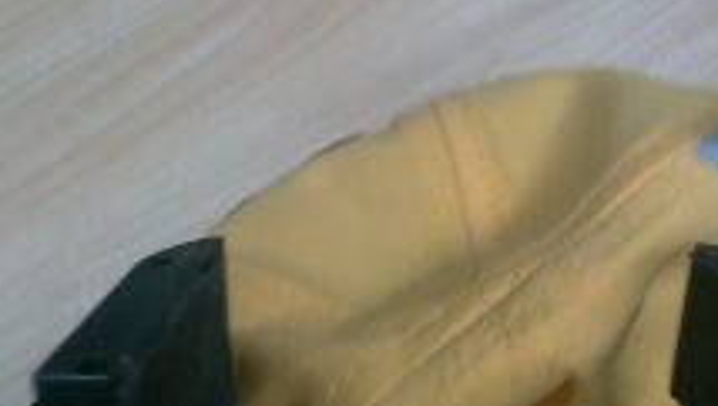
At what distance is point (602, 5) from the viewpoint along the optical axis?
27.0 centimetres

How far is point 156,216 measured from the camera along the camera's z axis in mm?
252

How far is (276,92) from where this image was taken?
0.27 meters

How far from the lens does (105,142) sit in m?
0.27

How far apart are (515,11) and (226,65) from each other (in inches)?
4.24

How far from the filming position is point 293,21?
278mm

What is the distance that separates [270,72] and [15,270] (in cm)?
11.2

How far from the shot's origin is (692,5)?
26.6 centimetres

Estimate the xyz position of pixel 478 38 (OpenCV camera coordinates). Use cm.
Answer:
(4.4, -5.9, 26.9)

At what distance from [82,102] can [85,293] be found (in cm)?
7.3

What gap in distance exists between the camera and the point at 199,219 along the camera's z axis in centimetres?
25.0

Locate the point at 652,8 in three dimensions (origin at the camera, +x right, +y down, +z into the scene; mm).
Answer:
(107, -71, 267)

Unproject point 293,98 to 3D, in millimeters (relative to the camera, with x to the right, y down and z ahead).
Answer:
(-23, -37, 265)

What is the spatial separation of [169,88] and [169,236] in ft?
0.19

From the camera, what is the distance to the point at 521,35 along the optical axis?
0.27m

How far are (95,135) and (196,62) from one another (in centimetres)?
4.5

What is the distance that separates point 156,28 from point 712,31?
20.4 centimetres

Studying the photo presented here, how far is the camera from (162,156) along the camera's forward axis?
261mm
